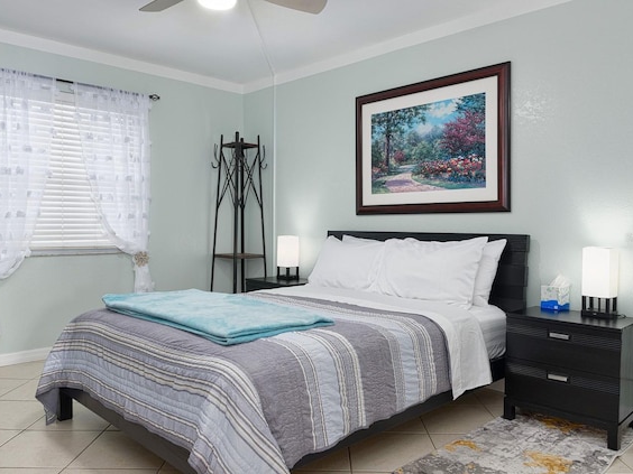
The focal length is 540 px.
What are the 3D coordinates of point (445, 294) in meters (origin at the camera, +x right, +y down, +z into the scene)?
(0.79, 0.35, 3.36)

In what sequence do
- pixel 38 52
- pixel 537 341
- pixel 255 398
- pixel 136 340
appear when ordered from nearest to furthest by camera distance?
pixel 255 398 < pixel 136 340 < pixel 537 341 < pixel 38 52

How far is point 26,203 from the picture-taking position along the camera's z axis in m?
4.19

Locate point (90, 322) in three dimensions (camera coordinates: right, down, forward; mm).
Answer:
(-1206, 455, 2889)

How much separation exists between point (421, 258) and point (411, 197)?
756 millimetres

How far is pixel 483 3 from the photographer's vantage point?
3589 millimetres

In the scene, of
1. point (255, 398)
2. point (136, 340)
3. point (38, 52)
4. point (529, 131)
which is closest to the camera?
point (255, 398)

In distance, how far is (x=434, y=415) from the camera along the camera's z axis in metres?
3.21

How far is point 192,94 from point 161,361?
3.60 metres

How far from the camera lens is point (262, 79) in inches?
214

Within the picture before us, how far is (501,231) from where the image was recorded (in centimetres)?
367

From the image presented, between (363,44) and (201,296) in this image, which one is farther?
(363,44)

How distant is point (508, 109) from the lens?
3596 mm

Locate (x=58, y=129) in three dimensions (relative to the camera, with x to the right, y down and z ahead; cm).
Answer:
(-209, -87, 440)

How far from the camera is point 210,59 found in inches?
191

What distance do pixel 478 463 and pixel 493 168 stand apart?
1.94 meters

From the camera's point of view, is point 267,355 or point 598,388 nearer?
point 267,355

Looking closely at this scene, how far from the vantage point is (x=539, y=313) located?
3.10 meters

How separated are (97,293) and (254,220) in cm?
169

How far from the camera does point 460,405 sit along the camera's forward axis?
3.39 meters

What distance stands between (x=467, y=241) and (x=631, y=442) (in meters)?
1.42

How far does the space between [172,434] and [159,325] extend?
638 mm

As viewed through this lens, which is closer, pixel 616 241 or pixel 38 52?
pixel 616 241
